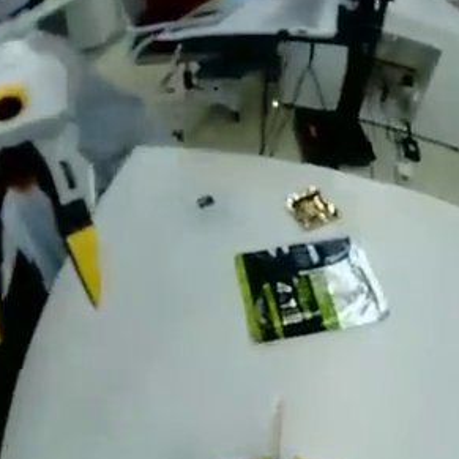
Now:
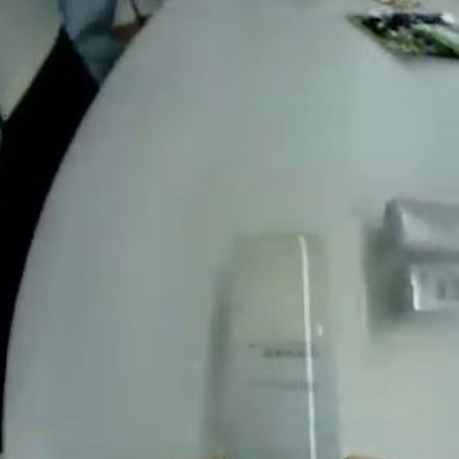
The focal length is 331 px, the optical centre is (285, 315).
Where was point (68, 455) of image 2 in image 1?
out of view
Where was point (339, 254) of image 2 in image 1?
out of view
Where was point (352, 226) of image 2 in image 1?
out of view
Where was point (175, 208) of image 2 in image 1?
out of view
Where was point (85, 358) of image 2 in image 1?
out of view
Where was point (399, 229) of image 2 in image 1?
out of view
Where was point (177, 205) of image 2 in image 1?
out of view
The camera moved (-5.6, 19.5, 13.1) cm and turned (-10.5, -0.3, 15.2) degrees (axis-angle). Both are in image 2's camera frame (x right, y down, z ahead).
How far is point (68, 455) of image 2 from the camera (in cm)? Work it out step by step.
Match in image 1: out of view, so can't triangulate
Depth by eye ≈ 14.0 cm
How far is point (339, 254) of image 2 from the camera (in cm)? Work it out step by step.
Match in image 1: out of view, so can't triangulate
Depth by eye ≈ 16.4 cm
